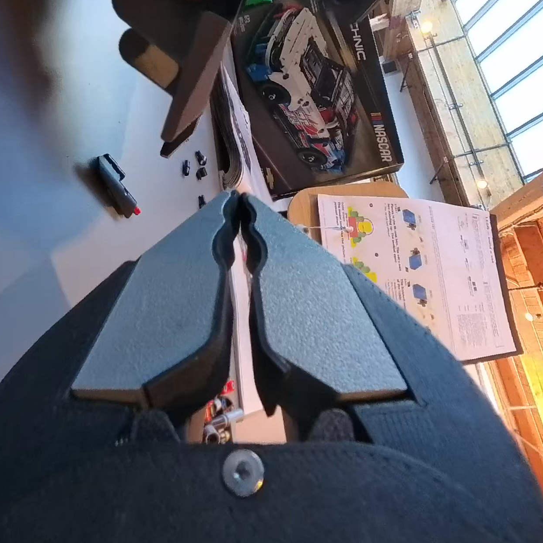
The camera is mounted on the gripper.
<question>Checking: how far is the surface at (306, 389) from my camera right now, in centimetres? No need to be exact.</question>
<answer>7 centimetres</answer>
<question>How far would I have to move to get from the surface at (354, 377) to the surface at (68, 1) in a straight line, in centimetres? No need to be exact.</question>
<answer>25 centimetres</answer>
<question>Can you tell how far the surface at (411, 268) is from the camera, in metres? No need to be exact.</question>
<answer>0.64 metres</answer>
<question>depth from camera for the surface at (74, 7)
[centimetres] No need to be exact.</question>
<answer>18 centimetres</answer>
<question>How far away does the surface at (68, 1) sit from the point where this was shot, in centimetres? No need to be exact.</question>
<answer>18 centimetres</answer>
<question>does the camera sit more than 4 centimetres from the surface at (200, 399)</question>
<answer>yes</answer>
